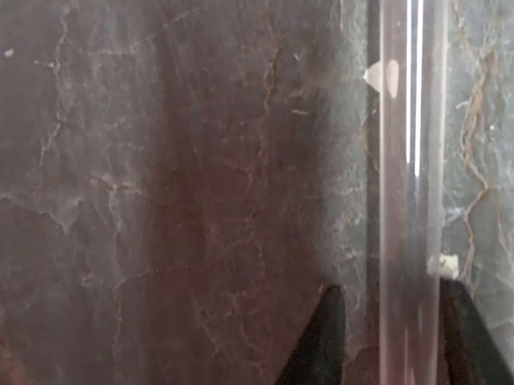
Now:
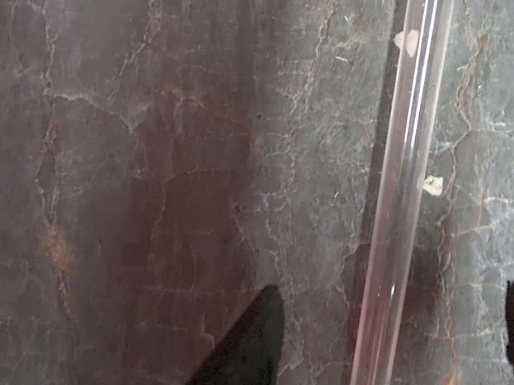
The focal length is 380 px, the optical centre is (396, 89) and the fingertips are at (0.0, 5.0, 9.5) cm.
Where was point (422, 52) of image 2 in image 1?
[412, 91]
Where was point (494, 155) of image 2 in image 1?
out of view
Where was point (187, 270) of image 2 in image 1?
out of view
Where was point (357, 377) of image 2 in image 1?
out of view
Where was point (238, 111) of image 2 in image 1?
[183, 195]
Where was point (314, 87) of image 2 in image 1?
[270, 154]
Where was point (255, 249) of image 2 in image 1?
[234, 361]
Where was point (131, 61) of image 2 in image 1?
[48, 147]
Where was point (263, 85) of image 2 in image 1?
[207, 158]
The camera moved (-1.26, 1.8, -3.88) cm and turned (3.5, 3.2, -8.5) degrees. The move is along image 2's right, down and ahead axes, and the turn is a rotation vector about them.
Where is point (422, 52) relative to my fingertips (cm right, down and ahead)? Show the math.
Same point in image 1: (412, 91)
Lens distortion: small
With the camera's turn undone = (412, 91) rotated by (-3.5, -3.2, 8.5) degrees = (389, 115)
Disparity in y = 115 - 52 = 63 px
Pixels from centre = 115 - 89 = 26 px
Depth = (focal length · move down - pixels from centre · move ahead) / disparity = (380 · 1.8 - 26 · (-3.88)) / 63 = (684 - (-100.88)) / 63 = 784.88 / 63 = 12.5 cm
Right of the camera = (x - centre x) · depth / focal length = (422 - 396) · 12.5 / 380 = 0.9 cm
Down from the camera = (y - centre y) · depth / focal length = (52 - 89) · 12.5 / 380 = -1.2 cm
From the fingertips = (right, down, depth) - fingertips = (0.9, -1.2, 12.5) - (0.0, 5.0, 9.5) = (0.9, -6.2, 3.0) cm
If I closed now, would that point be between the fingertips? no
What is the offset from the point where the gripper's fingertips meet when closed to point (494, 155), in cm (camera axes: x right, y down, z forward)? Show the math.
Same point in image 1: out of view, so can't triangulate
Estimated depth ≈ 13.1 cm
Right of the camera ≈ 3.4 cm
Down from the camera ≈ 2.1 cm
From the fingertips = (right, down, depth) - fingertips = (3.4, 2.1, 13.1) - (0.0, 5.0, 9.5) = (3.4, -2.9, 3.6) cm
If I closed now, would that point be between the fingertips? no
